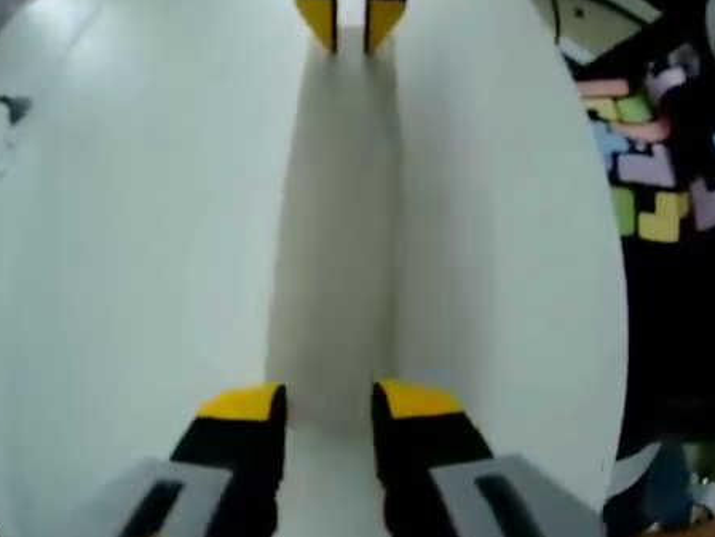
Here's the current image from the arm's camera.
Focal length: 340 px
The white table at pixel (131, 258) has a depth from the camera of 17.5 centimeters.
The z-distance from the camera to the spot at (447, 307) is 17.0 centimeters.
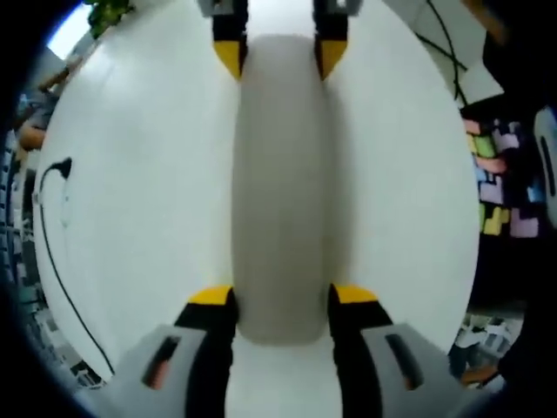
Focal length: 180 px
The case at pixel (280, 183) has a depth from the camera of 9.1 centimeters.
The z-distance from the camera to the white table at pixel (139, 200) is 12.4 centimeters.
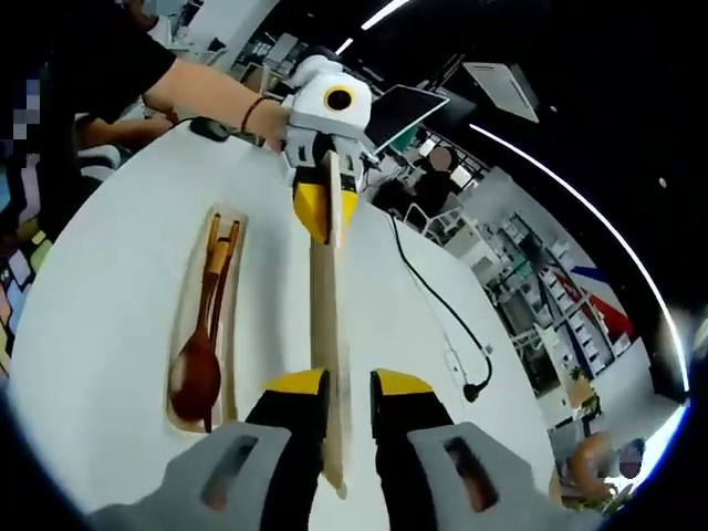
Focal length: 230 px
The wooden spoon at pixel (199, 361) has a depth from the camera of 12.9 centimeters.
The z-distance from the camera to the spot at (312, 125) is 19.9 centimeters.
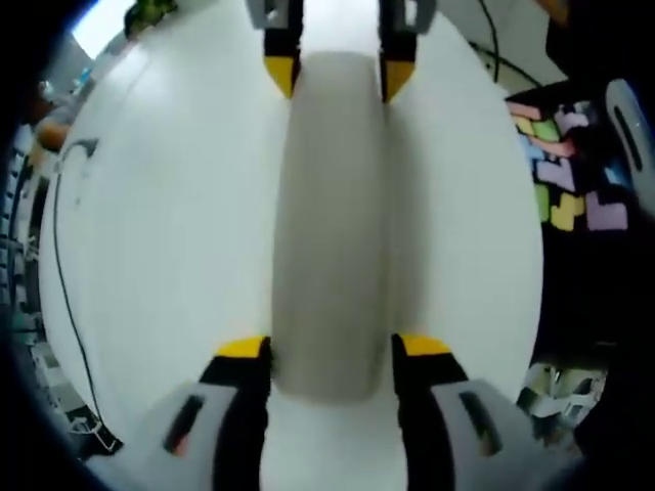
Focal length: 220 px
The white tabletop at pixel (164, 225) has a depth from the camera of 12.7 centimeters.
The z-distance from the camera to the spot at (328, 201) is 9.5 centimeters.
